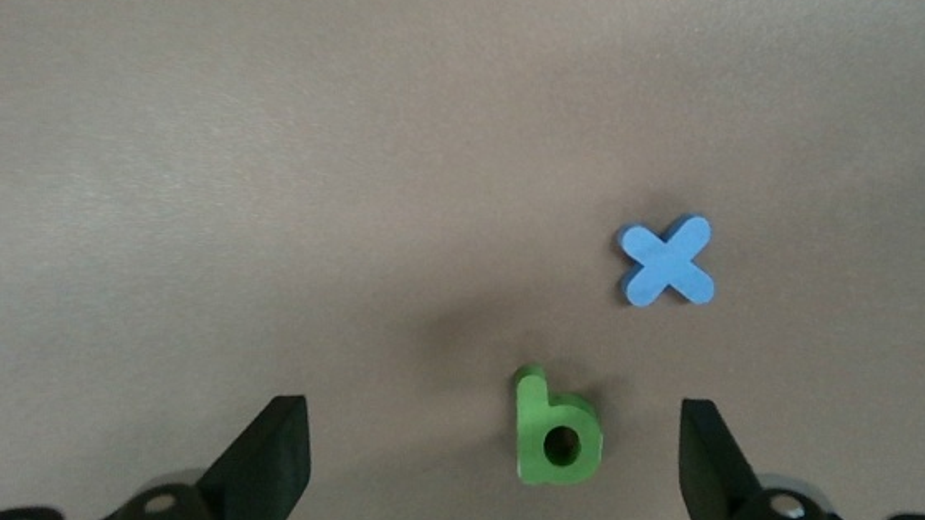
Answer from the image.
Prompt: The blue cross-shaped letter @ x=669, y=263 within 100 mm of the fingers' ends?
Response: Yes.

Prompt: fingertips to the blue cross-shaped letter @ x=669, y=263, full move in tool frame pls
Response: Right: 47 mm, then up: 42 mm, then forward: 13 mm.

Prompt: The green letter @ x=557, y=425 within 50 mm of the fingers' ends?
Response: Yes.

